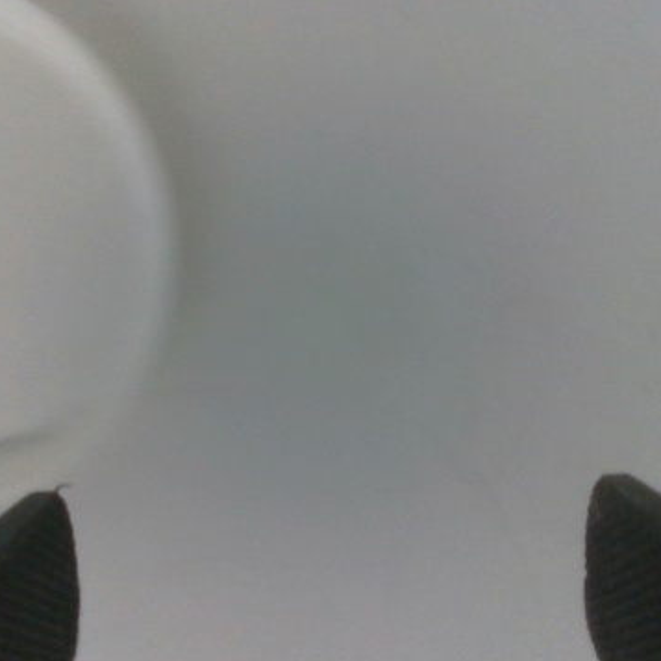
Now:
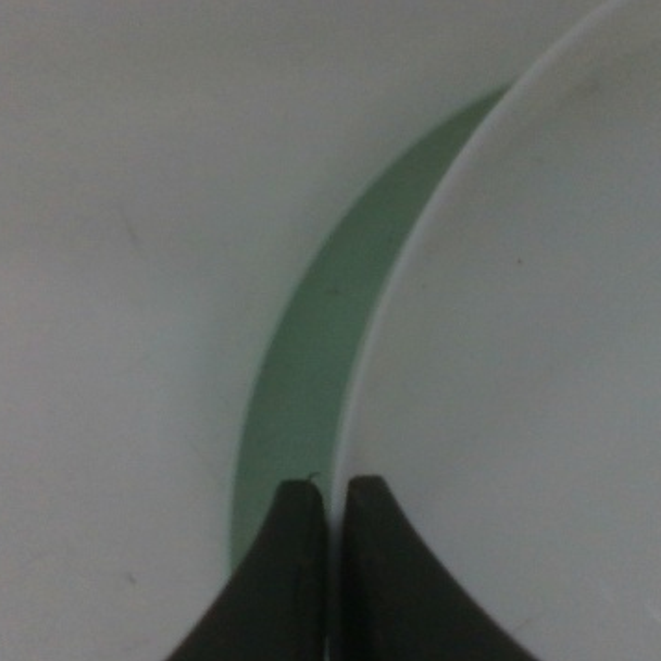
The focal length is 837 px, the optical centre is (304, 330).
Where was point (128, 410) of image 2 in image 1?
out of view
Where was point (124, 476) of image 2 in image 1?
out of view
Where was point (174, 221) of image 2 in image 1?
out of view
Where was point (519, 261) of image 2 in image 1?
out of view
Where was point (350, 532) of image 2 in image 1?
on the gripper
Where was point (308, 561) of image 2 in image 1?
on the gripper
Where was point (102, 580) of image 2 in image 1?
out of view
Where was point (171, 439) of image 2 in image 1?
out of view
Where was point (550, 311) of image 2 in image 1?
out of view
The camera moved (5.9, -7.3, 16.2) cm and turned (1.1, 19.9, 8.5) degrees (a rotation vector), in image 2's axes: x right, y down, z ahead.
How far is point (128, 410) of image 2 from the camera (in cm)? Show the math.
Match in image 1: out of view, so can't triangulate
Depth by eye ~ 16.1 cm
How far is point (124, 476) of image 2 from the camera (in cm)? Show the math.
Match in image 1: out of view, so can't triangulate
Depth by eye ~ 16.1 cm
